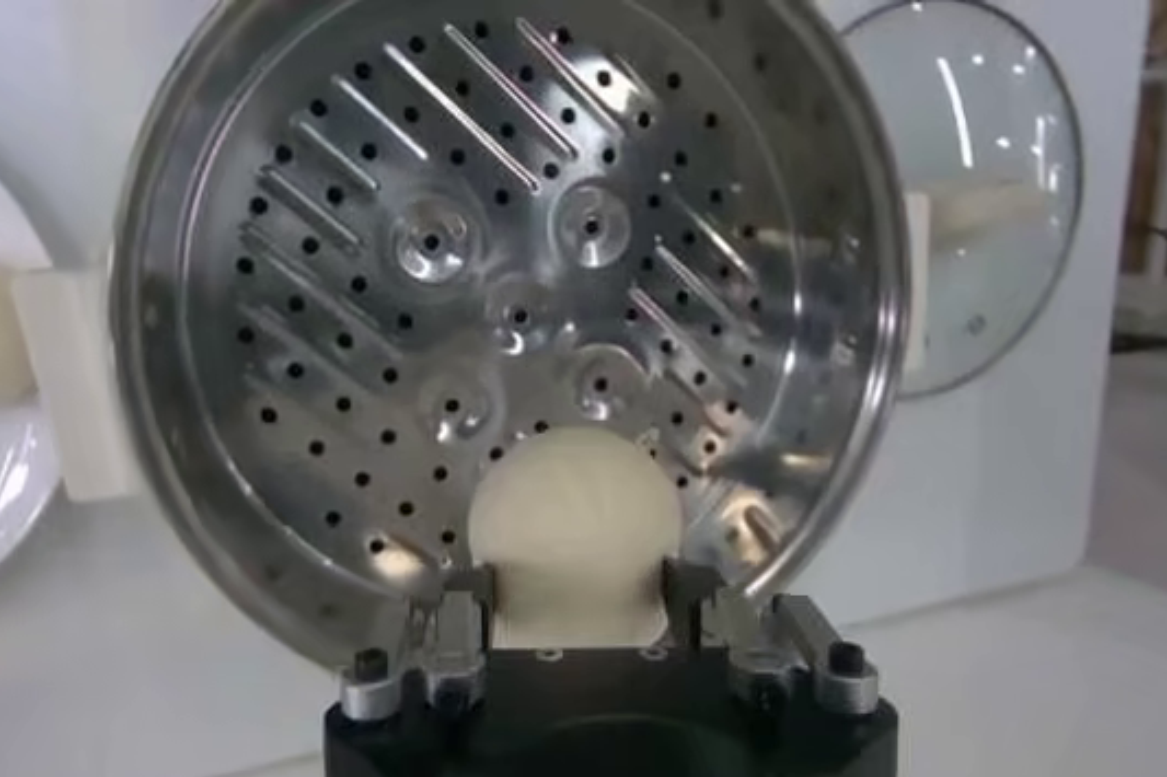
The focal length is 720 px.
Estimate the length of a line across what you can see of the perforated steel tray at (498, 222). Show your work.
True size: about 29.5 cm
Edges: (114, 331), (903, 331)
Apparent size = 903 - 114 = 789 px
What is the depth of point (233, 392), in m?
0.301
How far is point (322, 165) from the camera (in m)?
0.290
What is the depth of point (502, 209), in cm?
31.3
